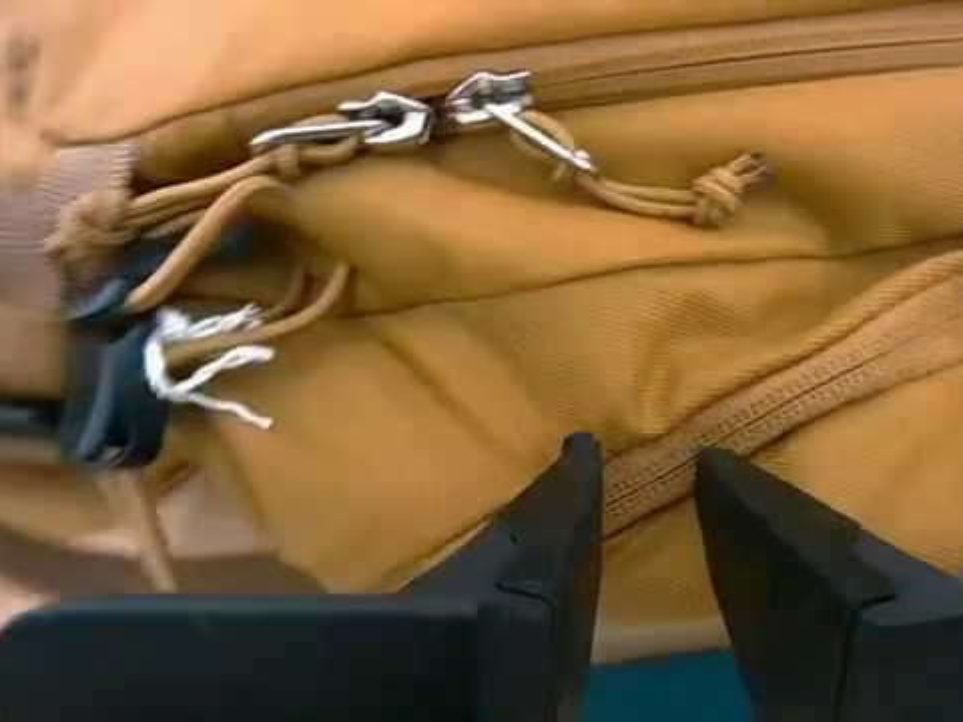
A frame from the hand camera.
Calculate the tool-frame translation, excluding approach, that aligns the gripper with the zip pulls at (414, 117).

left 0.039 m and up 0.058 m

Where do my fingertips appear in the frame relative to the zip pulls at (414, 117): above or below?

below

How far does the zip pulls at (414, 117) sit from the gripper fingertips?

0.074 m

